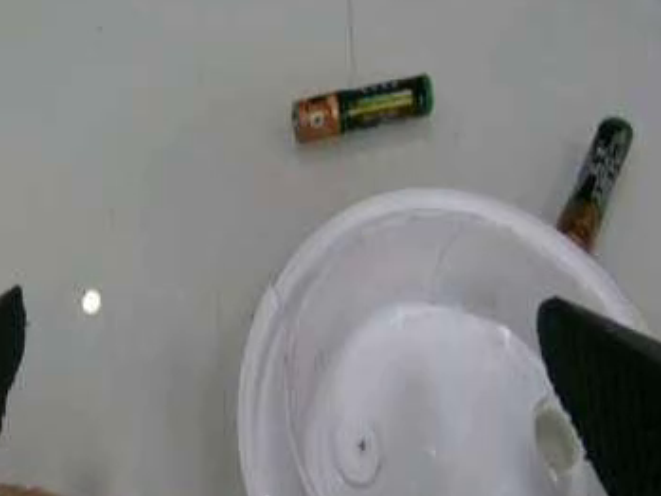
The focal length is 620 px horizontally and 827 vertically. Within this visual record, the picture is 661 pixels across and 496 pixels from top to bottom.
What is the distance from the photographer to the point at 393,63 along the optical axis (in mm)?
202

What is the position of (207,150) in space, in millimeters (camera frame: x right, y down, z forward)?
(-36, -21, 179)

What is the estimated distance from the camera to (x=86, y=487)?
0.431ft

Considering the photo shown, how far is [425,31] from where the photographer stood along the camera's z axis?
0.21 metres

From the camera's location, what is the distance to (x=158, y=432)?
13.9 cm

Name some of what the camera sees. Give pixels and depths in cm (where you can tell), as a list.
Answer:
- white lid (449, 449)
- table (91, 52): 19.4 cm

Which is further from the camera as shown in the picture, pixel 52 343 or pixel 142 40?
pixel 142 40

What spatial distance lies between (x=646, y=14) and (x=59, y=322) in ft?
0.65

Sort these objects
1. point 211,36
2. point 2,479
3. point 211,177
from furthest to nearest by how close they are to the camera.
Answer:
1. point 211,36
2. point 211,177
3. point 2,479

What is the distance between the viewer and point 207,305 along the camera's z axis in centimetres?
15.6

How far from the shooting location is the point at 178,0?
8.19 inches

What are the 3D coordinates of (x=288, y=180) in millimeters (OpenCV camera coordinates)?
(-12, -14, 177)

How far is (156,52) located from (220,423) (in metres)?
0.10

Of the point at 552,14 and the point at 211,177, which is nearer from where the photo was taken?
the point at 211,177

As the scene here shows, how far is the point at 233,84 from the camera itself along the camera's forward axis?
19.3 centimetres

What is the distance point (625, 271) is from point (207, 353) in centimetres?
10.9

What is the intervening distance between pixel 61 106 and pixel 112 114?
1.7cm

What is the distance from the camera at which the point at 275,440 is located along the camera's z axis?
0.13 metres
